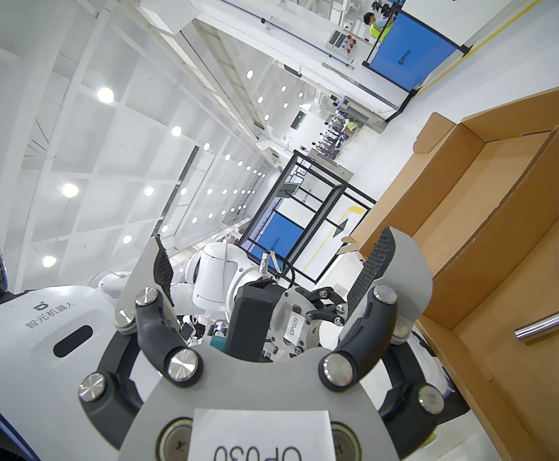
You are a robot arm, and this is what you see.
[request] Give me the depth of the surface at 166,108. Report lengths in meters.
[reply] 3.33
[request] How far away from the viewer does the surface at 496,155 sit? Report lengths in meters.
[reply] 0.34
[request] Camera distance of the surface at 298,37? Report lengths in meters.
[reply] 2.54
[request] Please tell me the depth of the surface at 126,345 as seen from the camera. Report lengths in meters.
[reply] 0.07
[request] Which of these is closer to the viewer: the surface at 212,86 or the surface at 434,180?
[reply] surface at 434,180
